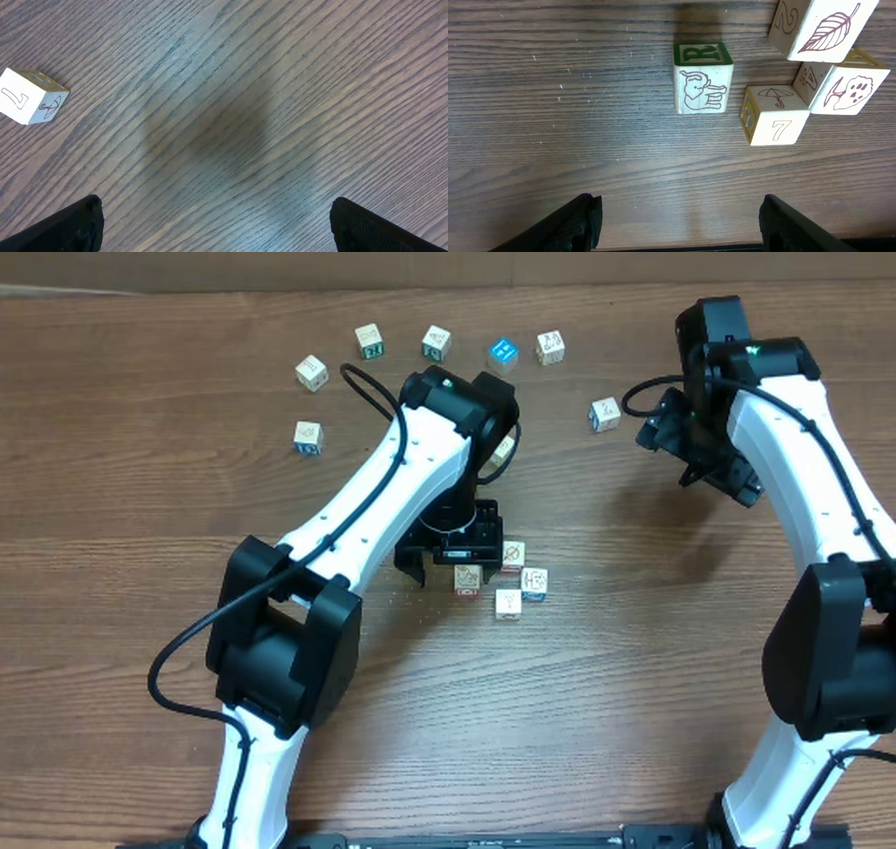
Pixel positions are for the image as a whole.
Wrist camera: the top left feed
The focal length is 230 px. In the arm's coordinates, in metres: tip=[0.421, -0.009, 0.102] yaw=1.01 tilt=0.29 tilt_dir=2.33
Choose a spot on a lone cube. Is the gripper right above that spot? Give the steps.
Lone cube: at (31, 96)
Spot straight below the gripper: (213, 147)
Error right in the picture ≈ -0.128 m
Error up in the picture ≈ 0.045 m
Picture right, in the arm's axes = (cos(yaw), sin(yaw)) = (cos(1.01), sin(1.01)) = (0.532, 0.847)
Picture up, in the arm's axes = (-sin(yaw), cos(yaw)) = (-0.847, 0.532)
Move = error right · picture right + error up · picture up = -0.128 · (0.532, 0.847) + 0.045 · (-0.847, 0.532) = (-0.106, -0.084) m
New position = tip + move = (0.421, -0.009) + (-0.106, -0.084) = (0.315, -0.093) m
Distance to move = √((-0.106)² + (-0.084)²) = 0.135 m
Lined up (within 0.02 m)? 0.135 ≥ 0.02, so no
